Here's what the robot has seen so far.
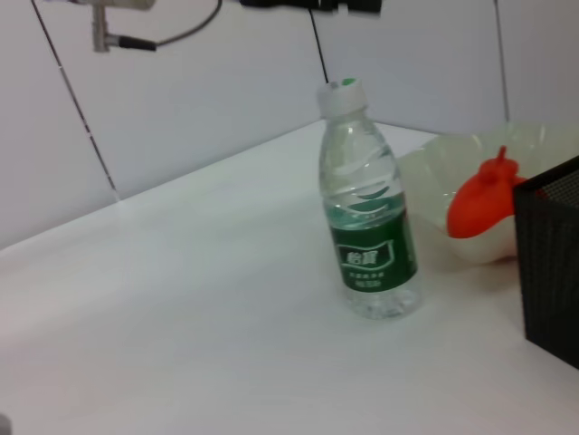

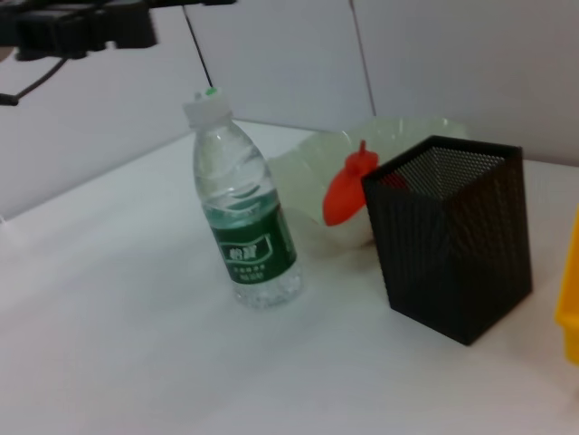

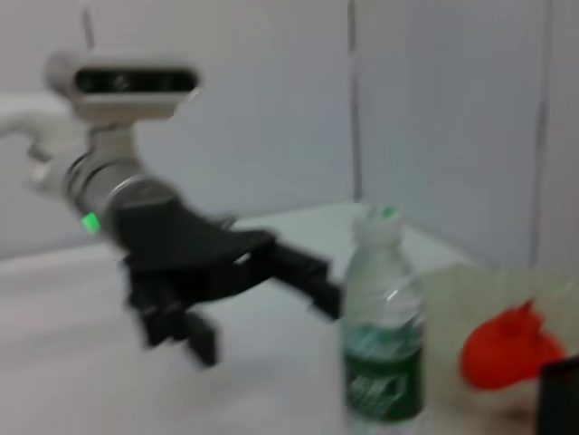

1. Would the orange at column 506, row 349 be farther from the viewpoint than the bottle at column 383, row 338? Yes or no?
Yes.
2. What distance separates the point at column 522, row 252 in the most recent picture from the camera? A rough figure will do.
Approximately 65 centimeters.
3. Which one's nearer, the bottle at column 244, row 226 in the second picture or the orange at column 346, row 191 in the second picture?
The bottle.
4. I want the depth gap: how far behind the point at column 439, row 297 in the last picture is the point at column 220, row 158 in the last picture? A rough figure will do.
Approximately 34 centimeters.
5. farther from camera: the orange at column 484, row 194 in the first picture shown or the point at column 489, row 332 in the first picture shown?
The orange at column 484, row 194 in the first picture shown.
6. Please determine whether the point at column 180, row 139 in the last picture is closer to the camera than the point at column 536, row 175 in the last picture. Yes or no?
No.
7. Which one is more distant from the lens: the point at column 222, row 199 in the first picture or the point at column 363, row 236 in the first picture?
The point at column 222, row 199 in the first picture.
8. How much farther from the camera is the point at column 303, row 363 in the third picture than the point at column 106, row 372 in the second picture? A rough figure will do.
7 centimeters.
